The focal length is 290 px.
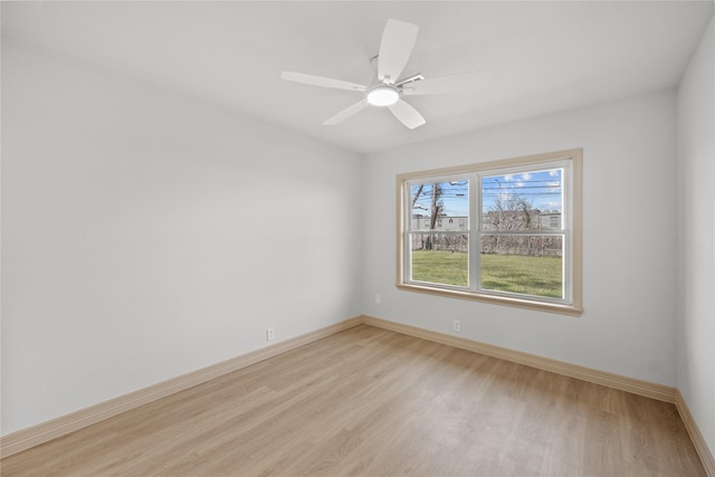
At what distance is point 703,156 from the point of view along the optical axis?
1.76 metres

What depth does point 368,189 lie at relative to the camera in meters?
4.34

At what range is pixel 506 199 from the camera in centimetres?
328

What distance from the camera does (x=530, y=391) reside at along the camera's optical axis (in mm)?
2457

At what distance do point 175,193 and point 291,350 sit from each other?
2017 mm

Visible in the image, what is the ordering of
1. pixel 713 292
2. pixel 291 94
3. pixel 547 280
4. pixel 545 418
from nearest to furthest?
pixel 713 292 < pixel 545 418 < pixel 291 94 < pixel 547 280

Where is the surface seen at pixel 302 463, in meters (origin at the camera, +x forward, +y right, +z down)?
(1.69, -0.32, 1.31)

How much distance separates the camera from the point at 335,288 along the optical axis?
3.95 metres

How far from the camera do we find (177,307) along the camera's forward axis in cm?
246

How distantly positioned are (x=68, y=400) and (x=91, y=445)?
0.36 m

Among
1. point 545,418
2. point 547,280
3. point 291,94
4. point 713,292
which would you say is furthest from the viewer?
point 547,280

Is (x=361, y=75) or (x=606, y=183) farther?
(x=606, y=183)

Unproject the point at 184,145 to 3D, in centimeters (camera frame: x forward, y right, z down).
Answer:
(251, -149, -80)

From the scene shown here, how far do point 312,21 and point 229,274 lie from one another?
2192mm

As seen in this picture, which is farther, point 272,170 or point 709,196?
point 272,170

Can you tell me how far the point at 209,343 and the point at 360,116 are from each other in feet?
8.55

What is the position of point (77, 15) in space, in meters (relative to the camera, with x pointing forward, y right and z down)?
(1.60, -1.54, -1.23)

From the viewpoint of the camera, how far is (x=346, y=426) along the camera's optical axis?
6.63 feet

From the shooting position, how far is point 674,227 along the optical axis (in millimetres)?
2311

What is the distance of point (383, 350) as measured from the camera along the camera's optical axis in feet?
11.0

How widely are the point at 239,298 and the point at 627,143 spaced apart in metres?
3.78

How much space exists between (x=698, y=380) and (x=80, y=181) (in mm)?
4272

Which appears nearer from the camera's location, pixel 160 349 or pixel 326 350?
pixel 160 349
